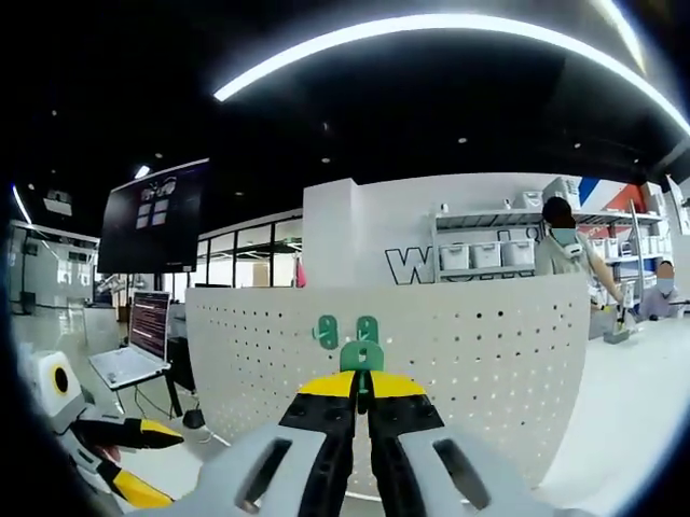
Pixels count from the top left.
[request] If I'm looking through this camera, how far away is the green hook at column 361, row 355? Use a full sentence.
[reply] As far as I can tell, the green hook at column 361, row 355 is 0.4 feet from the camera.
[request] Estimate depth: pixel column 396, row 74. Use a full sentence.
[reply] From the viewpoint of this photo, pixel column 396, row 74 is 4.7 feet away.
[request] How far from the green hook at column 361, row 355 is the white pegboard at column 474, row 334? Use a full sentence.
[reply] Measured in 3D, the distance from the white pegboard at column 474, row 334 to the green hook at column 361, row 355 is 0.5 feet.
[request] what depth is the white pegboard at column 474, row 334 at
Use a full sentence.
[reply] The z-distance from the camera to the white pegboard at column 474, row 334 is 0.7 feet.
